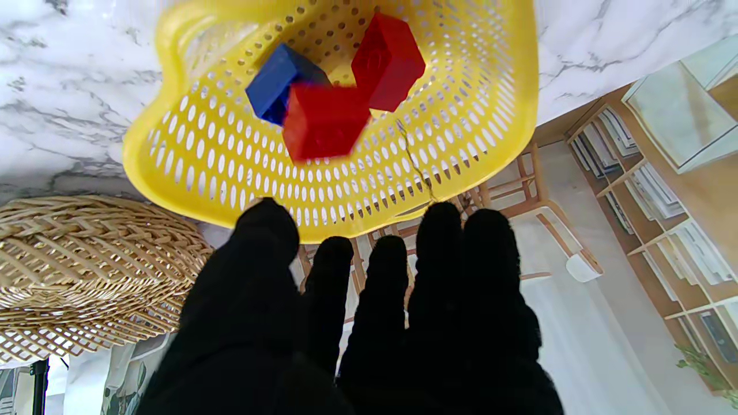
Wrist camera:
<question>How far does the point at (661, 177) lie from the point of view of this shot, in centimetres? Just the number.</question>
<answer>55.3</answer>
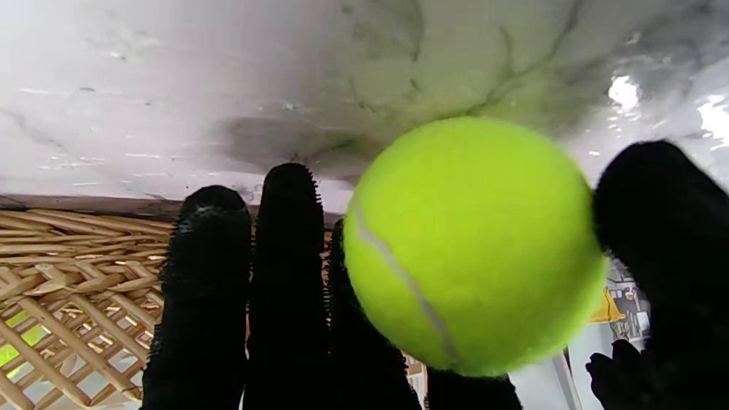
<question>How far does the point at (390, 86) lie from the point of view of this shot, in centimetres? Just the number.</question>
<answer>8.9</answer>
